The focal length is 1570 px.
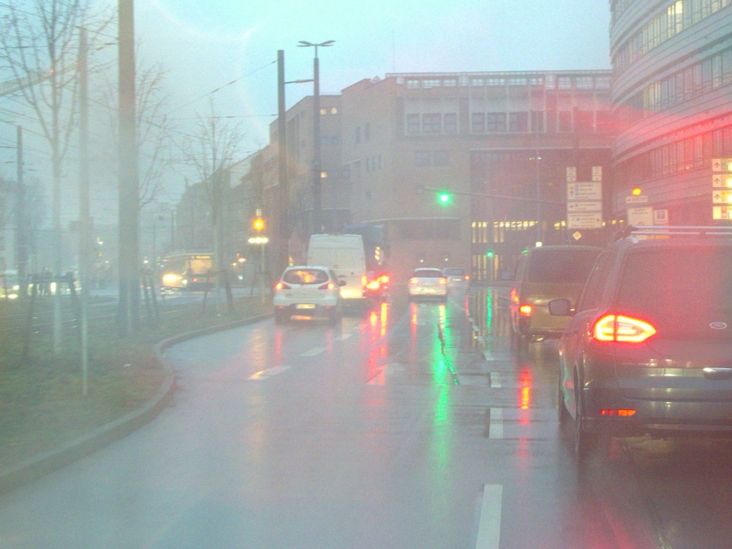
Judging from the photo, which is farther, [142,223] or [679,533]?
[142,223]

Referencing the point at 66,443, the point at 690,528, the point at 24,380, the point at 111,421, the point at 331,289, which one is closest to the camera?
the point at 690,528

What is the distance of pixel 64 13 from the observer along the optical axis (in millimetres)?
21317

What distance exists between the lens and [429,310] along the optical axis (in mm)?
68897

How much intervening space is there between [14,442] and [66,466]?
94 centimetres

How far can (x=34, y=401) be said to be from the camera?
15.5 metres

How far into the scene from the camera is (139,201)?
98.5 ft

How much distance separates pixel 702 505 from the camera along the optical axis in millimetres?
10663

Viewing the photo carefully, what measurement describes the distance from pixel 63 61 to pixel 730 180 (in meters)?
38.5

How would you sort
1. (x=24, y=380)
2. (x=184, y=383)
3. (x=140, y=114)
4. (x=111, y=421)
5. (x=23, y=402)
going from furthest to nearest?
(x=140, y=114), (x=24, y=380), (x=184, y=383), (x=23, y=402), (x=111, y=421)

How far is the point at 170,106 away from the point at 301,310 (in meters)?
9.93

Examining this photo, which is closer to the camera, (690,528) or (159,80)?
(690,528)

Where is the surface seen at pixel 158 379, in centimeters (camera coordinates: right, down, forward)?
(-242, 121, 1826)

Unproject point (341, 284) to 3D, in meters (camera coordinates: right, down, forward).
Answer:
(-0.66, 0.27, 41.87)

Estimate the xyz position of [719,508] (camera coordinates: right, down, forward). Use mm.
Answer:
(2379, 1564, 10577)

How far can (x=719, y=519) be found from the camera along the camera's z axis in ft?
34.6

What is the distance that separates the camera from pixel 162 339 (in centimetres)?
2734

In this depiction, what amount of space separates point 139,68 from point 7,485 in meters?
21.2

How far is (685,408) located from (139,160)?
2071cm

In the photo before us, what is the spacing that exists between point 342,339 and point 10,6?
21550 mm

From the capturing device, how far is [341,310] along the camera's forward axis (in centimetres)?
4152

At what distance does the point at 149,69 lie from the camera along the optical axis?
109ft

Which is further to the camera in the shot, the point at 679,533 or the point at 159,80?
the point at 159,80
